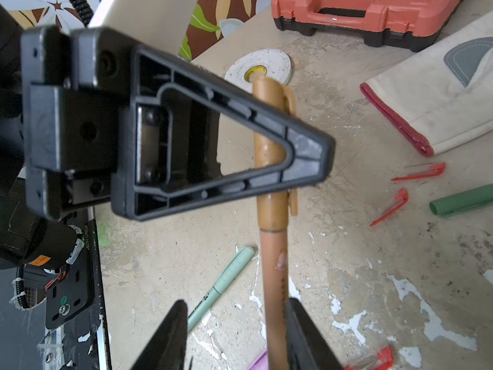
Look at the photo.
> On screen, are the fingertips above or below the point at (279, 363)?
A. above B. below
A. above
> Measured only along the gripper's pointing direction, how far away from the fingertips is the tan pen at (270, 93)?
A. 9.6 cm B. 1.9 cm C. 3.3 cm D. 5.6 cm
C. 3.3 cm
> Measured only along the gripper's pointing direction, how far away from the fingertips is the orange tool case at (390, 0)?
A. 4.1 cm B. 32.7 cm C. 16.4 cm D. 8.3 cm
B. 32.7 cm
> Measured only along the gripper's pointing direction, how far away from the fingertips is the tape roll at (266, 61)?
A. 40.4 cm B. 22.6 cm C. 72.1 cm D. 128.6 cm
A. 40.4 cm
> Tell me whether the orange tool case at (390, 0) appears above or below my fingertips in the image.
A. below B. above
B. above
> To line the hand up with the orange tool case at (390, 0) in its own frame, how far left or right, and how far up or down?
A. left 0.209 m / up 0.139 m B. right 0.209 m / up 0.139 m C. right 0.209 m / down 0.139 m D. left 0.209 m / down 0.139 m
B. right 0.209 m / up 0.139 m
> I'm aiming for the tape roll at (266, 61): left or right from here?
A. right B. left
A. right
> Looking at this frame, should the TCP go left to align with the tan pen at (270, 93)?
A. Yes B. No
B. No
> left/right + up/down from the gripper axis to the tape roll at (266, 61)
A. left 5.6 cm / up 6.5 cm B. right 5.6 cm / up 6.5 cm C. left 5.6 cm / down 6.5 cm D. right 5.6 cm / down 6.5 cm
B. right 5.6 cm / up 6.5 cm
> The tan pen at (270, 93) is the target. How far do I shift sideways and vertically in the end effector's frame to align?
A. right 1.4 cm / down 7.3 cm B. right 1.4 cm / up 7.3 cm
B. right 1.4 cm / up 7.3 cm
